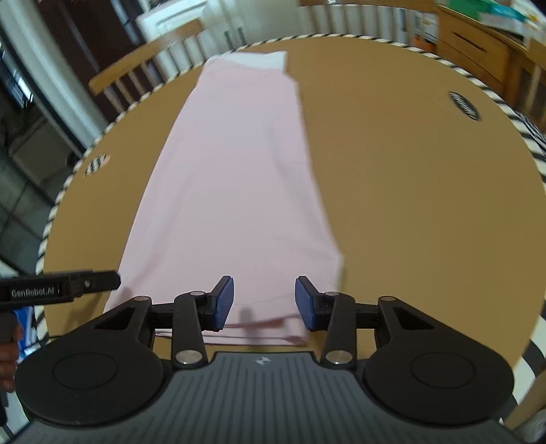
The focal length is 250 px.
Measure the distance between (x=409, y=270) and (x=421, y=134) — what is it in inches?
6.85

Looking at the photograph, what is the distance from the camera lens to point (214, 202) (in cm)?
25.5

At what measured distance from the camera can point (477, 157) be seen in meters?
0.205

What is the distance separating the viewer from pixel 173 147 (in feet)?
1.117

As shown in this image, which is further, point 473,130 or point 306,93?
point 306,93

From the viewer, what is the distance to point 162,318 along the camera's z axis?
0.085 m

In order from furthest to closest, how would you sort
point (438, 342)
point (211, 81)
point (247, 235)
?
point (211, 81) → point (247, 235) → point (438, 342)

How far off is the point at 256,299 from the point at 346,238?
0.085 meters

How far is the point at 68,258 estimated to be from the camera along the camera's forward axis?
28.5cm

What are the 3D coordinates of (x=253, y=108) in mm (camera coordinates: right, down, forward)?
(-19, -172, 340)

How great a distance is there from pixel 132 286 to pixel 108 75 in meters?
0.813

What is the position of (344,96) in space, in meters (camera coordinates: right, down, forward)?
(0.111, -0.186, 0.315)

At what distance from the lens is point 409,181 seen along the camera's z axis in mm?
212

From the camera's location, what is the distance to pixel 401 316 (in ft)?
0.258

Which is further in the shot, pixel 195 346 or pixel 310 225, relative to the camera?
pixel 310 225

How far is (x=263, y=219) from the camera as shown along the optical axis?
0.745 feet

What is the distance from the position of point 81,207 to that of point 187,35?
2.244 feet

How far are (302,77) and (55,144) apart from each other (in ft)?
9.280

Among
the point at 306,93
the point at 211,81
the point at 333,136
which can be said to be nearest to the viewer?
the point at 333,136

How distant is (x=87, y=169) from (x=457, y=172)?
603 millimetres

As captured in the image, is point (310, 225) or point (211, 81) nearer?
point (310, 225)

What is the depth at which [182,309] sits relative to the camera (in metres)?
0.082

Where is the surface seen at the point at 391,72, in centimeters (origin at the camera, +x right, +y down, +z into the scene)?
(21.1, -26.2, 33.5)
